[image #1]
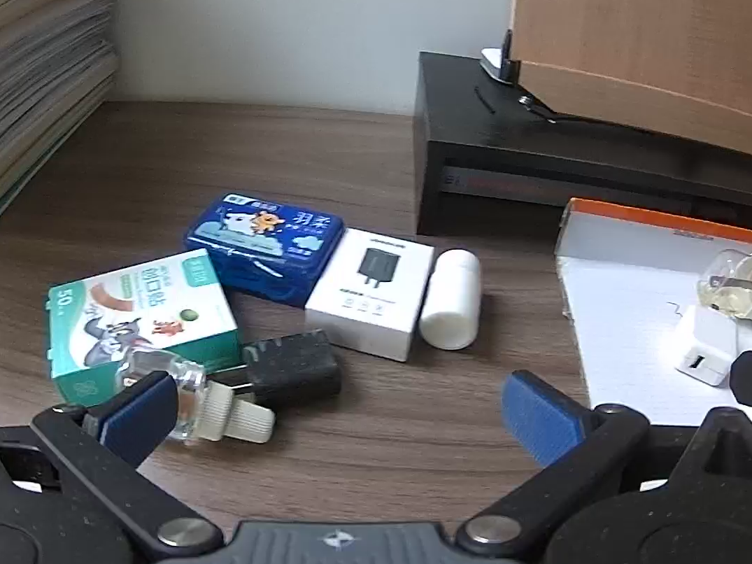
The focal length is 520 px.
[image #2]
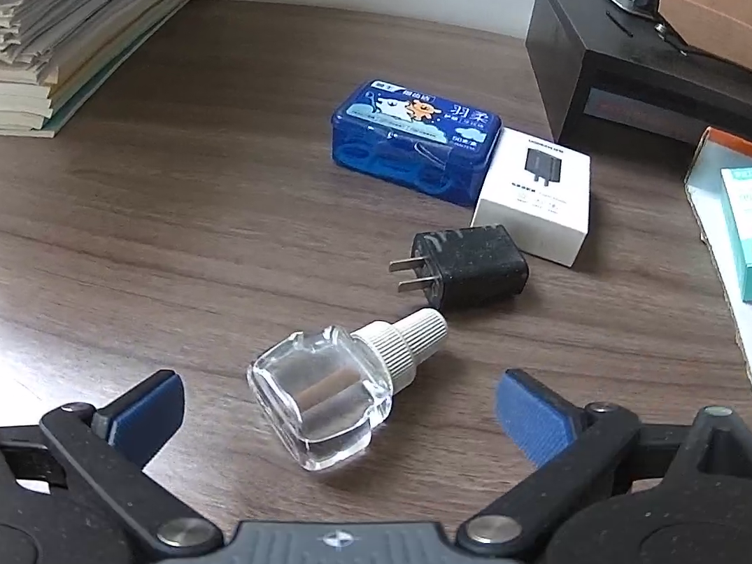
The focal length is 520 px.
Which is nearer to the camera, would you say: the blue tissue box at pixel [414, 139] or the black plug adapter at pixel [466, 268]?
the black plug adapter
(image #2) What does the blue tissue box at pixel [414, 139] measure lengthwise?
around 8.8 centimetres
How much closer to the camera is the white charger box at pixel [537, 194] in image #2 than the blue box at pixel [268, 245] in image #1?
5.4 centimetres
